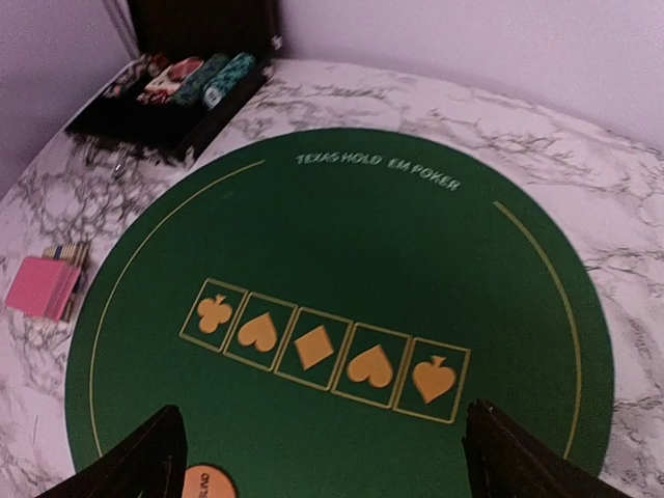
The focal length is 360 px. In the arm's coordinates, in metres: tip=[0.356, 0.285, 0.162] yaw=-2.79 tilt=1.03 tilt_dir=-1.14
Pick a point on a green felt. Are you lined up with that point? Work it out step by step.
Green felt: at (375, 241)
Where the gripper would land if lowered vertically: (355, 441)
Gap right in the picture ~ 0.024 m
Gap up in the picture ~ 0.158 m
Picture right, in the arm's axes = (cos(yaw), sin(yaw)) = (cos(-2.79), sin(-2.79)) = (-0.939, -0.344)
Picture up, in the arm's axes = (-sin(yaw), cos(yaw)) = (0.344, -0.939)
Move = gap right * picture right + gap up * picture up = 0.024 * (-0.939, -0.344) + 0.158 * (0.344, -0.939) = (0.032, -0.157) m
New position = tip + move = (0.356, 0.285) + (0.032, -0.157) = (0.388, 0.128) m
Length of the move = sqrt(0.032**2 + (-0.157)**2) = 0.160 m
Lined up (within 0.02 m)? 0.160 >= 0.02, so no
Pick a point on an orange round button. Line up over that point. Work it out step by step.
Orange round button: at (205, 481)
Where the gripper would land if lowered vertically: (355, 441)
Gap right in the picture ~ -0.109 m
Gap up in the picture ~ -0.035 m
Picture right, in the arm's axes = (cos(yaw), sin(yaw)) = (cos(-2.79), sin(-2.79)) = (-0.939, -0.344)
Picture up, in the arm's axes = (-sin(yaw), cos(yaw)) = (0.344, -0.939)
Move = gap right * picture right + gap up * picture up = -0.109 * (-0.939, -0.344) + (-0.035) * (0.344, -0.939) = (0.090, 0.070) m
New position = tip + move = (0.356, 0.285) + (0.090, 0.070) = (0.446, 0.355) m
Length of the move = sqrt(0.090**2 + 0.070**2) = 0.114 m
Already lined up (within 0.02 m)? 0.114 >= 0.02, so no
